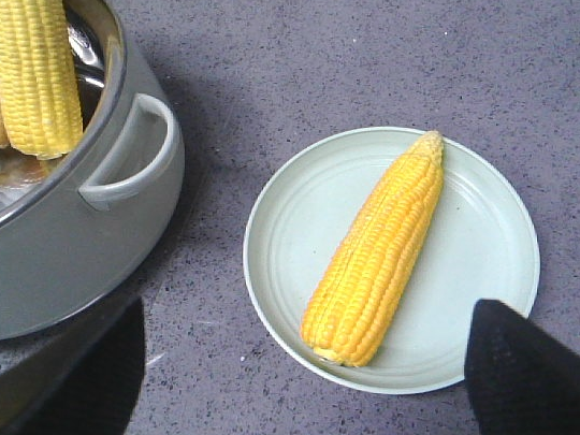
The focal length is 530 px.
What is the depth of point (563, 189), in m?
0.408
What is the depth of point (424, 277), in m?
0.371
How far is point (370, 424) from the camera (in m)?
0.335
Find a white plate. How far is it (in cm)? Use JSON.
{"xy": [480, 252], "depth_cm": 37.2}
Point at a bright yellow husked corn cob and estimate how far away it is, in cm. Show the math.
Pixel: (357, 295)
Edges: (350, 229), (414, 261)
Apparent size = √((414 - 350)² + (261 - 229)²) = 72 px
True size ≈ 4.7 cm
Depth = focal length · true size / apparent size = 530 · 4.7 / 72 = 34.6 cm
